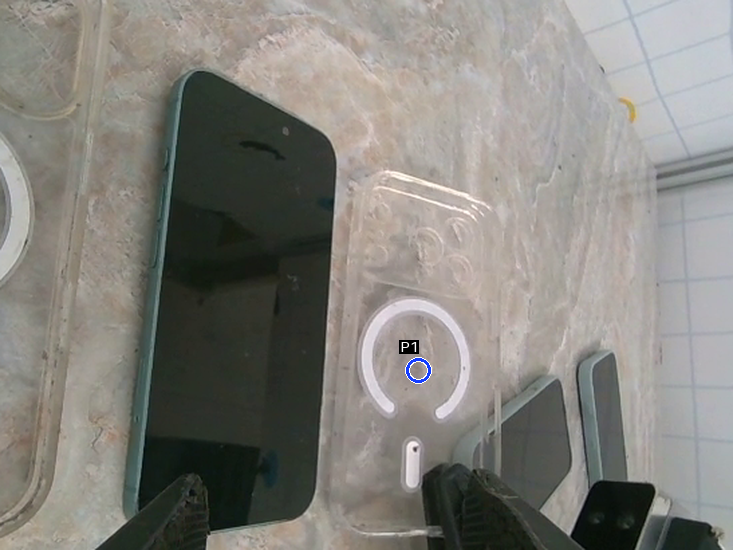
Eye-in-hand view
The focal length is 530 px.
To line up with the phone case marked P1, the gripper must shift right.
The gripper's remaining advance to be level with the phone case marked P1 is 0.151 m.
